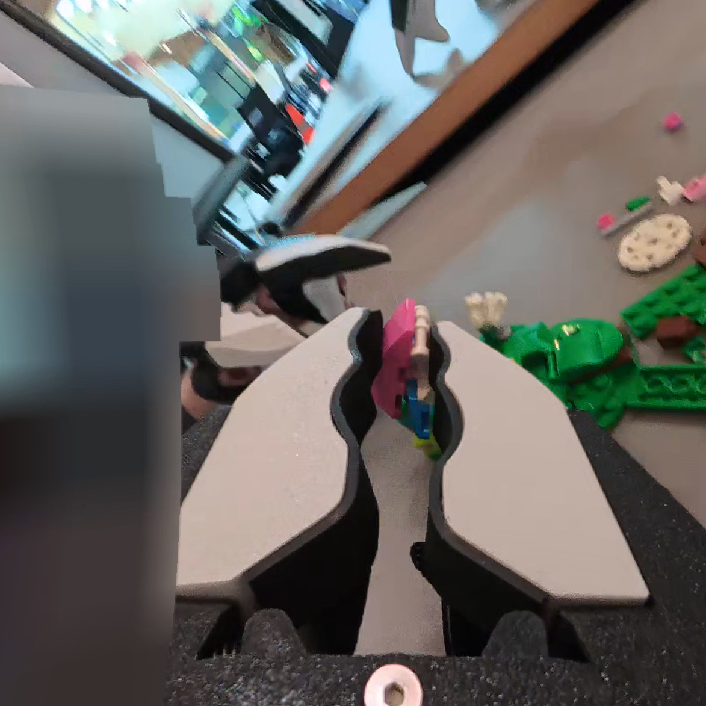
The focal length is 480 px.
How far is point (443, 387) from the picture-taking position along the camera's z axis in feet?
0.321

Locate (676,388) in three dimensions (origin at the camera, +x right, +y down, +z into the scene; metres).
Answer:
(0.107, 0.011, 0.149)

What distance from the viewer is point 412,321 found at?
12.5 cm

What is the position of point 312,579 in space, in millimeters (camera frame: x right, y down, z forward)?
(-5, 32, 68)

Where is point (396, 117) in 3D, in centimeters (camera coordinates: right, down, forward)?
(4.6, -22.7, 46.6)

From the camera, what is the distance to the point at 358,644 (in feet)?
0.636

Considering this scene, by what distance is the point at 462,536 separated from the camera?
0.068 meters

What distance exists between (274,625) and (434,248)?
321 millimetres

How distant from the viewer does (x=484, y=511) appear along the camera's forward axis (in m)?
0.071

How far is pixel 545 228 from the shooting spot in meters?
0.262

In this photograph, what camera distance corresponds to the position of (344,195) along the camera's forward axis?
46.0 centimetres

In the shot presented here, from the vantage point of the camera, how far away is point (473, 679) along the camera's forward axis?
49 mm

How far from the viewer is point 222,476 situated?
8.1cm
